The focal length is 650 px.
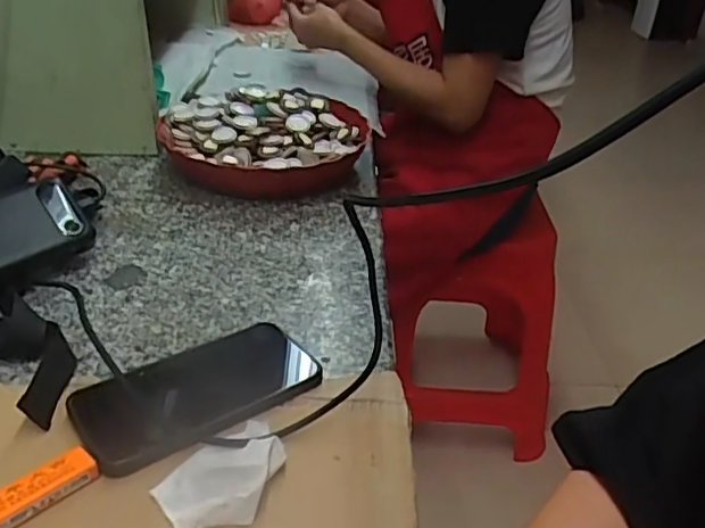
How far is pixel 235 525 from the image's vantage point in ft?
1.19

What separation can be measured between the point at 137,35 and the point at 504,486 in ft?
3.53

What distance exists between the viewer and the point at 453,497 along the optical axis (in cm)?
129.7

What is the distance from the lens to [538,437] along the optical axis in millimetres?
1329

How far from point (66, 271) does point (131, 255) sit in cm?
5.8

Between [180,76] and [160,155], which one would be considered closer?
[160,155]

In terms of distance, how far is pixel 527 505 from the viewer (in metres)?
1.32

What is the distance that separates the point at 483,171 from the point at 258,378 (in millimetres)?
684

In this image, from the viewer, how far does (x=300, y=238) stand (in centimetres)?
65.0

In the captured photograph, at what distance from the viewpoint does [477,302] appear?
5.241ft

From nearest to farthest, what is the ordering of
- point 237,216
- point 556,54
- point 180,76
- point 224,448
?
point 224,448, point 237,216, point 556,54, point 180,76

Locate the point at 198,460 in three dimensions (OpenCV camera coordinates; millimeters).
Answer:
(-92, 118, 390)

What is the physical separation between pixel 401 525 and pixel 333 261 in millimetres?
292

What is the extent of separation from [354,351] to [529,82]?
0.62m

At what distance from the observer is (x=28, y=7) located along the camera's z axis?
717 mm

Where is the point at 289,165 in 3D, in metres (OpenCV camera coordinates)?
(-0.067, -0.105, 0.691)

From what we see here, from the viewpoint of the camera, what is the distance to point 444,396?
127.2 cm

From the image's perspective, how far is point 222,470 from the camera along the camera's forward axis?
37.8cm

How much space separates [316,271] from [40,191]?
25.9cm

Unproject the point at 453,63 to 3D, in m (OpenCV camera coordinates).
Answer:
(0.142, -0.284, 0.921)

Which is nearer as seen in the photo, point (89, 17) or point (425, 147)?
point (89, 17)

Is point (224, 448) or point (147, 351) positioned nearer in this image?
point (224, 448)

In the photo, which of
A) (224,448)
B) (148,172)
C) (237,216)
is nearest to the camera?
(224,448)
